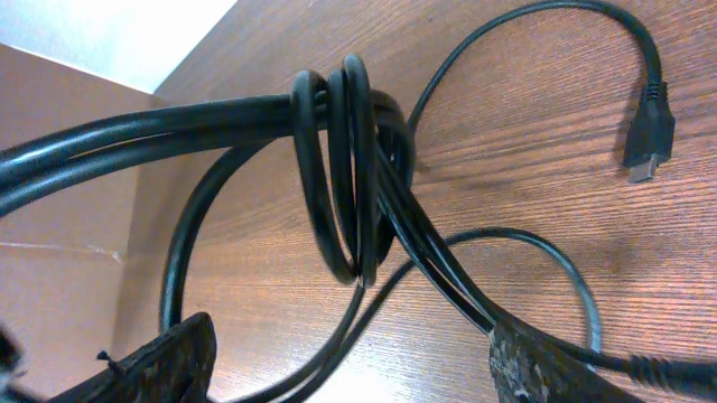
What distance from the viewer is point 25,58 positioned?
0.763 meters

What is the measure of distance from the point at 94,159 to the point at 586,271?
221 millimetres

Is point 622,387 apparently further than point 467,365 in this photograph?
No

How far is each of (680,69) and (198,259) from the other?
1.853 feet

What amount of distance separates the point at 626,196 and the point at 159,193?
2.545 feet

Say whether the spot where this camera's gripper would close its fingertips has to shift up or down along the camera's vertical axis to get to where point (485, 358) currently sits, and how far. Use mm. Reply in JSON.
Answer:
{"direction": "down", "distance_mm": 63}

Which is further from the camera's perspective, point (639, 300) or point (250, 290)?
point (250, 290)

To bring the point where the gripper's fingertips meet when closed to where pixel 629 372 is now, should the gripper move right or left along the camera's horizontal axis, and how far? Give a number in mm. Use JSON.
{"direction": "right", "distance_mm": 133}

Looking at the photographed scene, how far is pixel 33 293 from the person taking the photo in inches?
28.31

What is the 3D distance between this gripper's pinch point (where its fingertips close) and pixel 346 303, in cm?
22.8

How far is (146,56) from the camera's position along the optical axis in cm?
78.3

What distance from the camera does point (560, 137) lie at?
0.216m

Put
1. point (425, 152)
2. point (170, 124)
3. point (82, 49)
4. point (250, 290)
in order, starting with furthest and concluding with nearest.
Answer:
1. point (82, 49)
2. point (250, 290)
3. point (425, 152)
4. point (170, 124)

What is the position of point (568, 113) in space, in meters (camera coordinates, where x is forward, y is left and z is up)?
(0.215, -0.127, 0.052)

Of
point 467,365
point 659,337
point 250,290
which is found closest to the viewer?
point 659,337

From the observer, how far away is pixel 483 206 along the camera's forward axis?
0.243 metres

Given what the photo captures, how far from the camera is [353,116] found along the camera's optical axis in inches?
3.69

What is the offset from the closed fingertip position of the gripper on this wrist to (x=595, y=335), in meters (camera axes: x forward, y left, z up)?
(0.092, -0.125, -0.035)

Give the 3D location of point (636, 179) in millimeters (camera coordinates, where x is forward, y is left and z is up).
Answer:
(186, -145, 11)

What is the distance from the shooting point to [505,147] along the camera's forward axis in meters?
0.240

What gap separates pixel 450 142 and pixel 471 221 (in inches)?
2.42

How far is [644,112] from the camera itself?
0.186 meters

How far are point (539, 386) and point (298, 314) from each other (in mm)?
313

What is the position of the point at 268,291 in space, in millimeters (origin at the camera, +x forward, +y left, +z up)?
(403, 97, -100)

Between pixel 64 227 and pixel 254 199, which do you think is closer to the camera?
pixel 254 199

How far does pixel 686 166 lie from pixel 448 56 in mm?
171

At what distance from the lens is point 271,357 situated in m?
0.379
